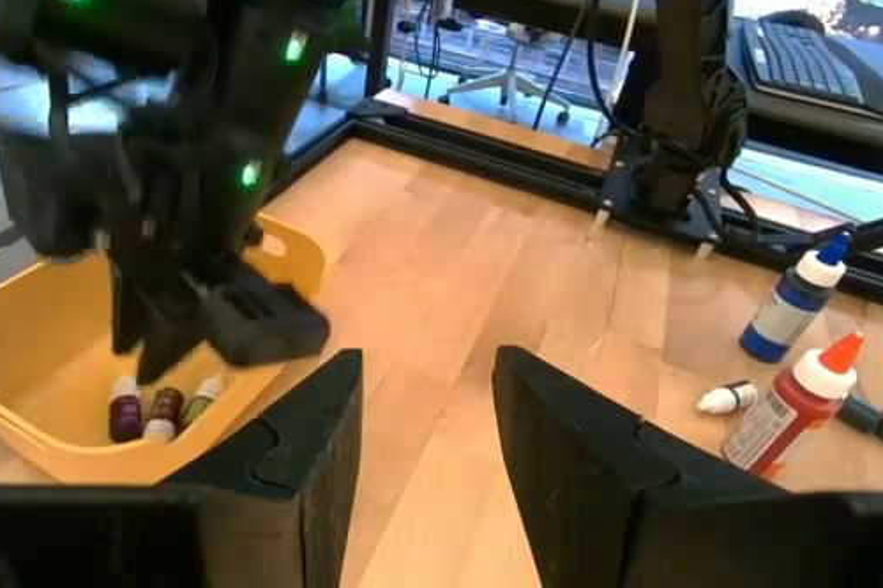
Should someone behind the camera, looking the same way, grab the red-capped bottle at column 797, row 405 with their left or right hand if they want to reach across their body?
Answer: Left
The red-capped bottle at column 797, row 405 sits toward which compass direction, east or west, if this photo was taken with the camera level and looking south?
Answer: West
